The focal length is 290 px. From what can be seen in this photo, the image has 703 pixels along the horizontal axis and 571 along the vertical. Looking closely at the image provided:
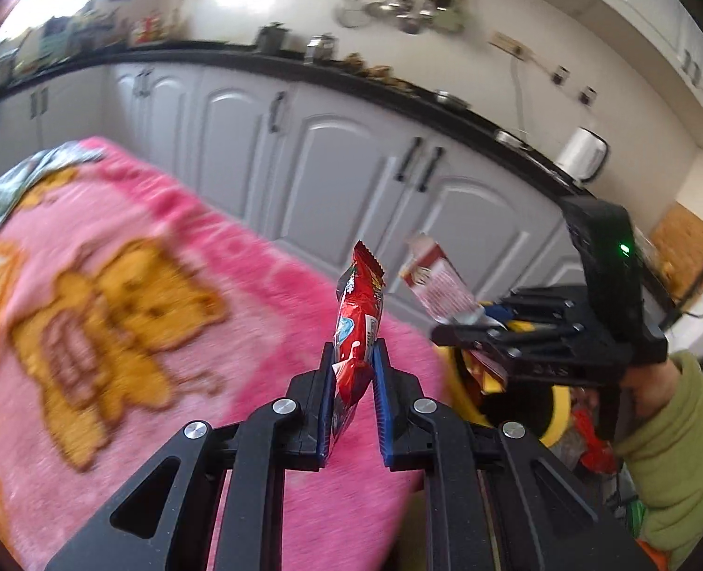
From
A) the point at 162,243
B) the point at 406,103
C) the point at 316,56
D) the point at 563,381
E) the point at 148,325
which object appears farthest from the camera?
the point at 316,56

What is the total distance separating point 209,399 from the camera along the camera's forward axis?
0.581 feet

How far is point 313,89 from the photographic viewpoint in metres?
0.624

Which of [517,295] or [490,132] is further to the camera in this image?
[490,132]

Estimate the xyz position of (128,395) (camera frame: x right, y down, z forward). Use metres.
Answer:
(-0.160, 0.079, 0.150)

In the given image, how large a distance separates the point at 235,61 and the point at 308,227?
59.9cm

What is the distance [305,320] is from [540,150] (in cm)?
120.6

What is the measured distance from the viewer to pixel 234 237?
30.7cm

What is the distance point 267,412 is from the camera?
73 mm

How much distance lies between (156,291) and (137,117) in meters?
1.279

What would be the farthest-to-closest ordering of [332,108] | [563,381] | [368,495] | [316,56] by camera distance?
[316,56] → [332,108] → [368,495] → [563,381]

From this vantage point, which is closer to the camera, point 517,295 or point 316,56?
point 517,295

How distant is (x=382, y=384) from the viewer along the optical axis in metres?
0.090

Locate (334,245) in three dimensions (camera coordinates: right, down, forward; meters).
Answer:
(-0.054, -0.125, 0.890)

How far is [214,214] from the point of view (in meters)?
0.323

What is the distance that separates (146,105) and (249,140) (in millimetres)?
640

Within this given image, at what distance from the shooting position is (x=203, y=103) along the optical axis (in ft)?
2.437

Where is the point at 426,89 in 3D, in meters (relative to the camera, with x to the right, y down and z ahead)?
(0.308, -0.804, 0.956)

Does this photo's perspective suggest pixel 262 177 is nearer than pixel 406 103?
No

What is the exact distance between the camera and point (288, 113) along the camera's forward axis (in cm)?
68.8

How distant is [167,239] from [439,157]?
60.3 cm

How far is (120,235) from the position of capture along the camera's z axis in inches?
9.52

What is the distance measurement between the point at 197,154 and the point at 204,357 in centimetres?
97.7
